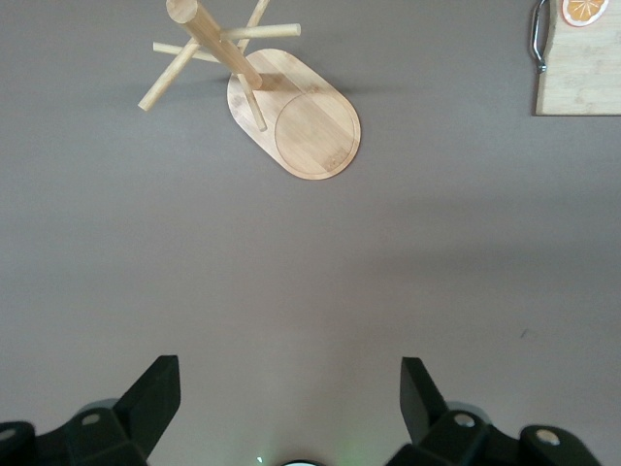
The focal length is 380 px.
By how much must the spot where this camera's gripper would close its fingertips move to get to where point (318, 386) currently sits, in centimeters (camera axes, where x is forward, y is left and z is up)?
(49.6, -1.9, -20.1)

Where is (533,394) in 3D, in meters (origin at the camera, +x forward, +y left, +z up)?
(0.647, -0.381, -0.274)

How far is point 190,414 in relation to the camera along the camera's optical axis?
681 millimetres

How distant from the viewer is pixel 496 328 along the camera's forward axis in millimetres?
626

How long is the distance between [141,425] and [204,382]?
600 millimetres

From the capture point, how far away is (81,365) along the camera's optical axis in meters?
0.668

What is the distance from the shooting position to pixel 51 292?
0.642m

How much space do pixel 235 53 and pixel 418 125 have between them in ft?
0.969

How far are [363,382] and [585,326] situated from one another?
0.382m

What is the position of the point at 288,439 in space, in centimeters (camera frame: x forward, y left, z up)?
(68.4, 4.6, -37.0)

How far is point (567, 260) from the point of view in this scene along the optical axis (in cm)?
60.0

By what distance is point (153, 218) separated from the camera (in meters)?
0.610

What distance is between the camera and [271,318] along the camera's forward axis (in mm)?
638

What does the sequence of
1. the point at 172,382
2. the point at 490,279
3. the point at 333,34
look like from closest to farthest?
the point at 172,382
the point at 333,34
the point at 490,279

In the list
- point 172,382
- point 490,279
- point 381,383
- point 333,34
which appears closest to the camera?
point 172,382

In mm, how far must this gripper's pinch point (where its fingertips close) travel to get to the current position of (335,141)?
456

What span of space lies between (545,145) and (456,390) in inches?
16.88

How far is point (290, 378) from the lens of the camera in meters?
0.659

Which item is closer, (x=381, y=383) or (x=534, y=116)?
(x=534, y=116)

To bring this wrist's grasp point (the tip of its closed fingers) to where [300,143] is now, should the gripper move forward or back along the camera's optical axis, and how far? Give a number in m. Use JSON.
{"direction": "forward", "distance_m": 0.407}

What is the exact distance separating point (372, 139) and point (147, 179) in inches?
14.19

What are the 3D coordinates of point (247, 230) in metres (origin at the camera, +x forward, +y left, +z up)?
(0.609, 0.106, 0.011)

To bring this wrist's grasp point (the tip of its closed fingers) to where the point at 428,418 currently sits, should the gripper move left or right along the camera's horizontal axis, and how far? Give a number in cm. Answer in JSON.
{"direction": "right", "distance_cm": 4.5}

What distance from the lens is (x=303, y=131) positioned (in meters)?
0.568

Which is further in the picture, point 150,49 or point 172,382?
point 150,49

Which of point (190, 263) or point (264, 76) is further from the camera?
point (190, 263)

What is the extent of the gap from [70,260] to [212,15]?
458 mm
